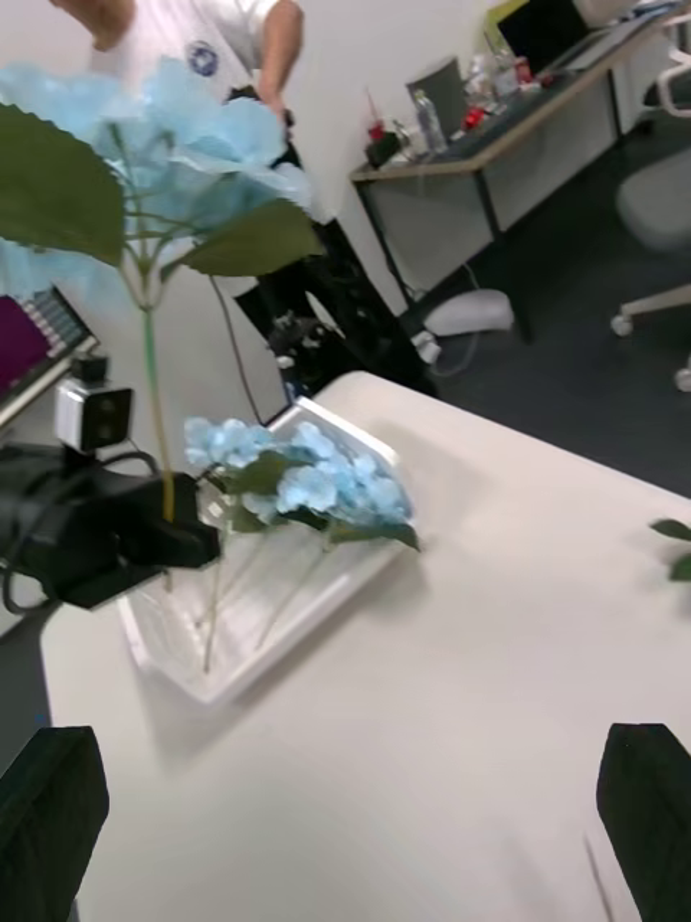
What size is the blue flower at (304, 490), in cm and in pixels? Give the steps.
Actual size: about 7.0 cm
Endpoints: (277, 491), (335, 489)
Apparent size = sqrt((335 - 277)^2 + (491 - 489)^2) = 58 px
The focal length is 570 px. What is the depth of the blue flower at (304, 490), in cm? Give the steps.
Depth = focal length * actual size / apparent size = 570 * 7.0 / 58 = 68.8 cm
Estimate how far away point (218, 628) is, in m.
0.737
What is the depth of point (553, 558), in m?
0.597
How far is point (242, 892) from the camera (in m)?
0.498
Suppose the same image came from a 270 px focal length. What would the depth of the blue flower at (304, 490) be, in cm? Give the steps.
Depth = focal length * actual size / apparent size = 270 * 7.0 / 58 = 32.6 cm
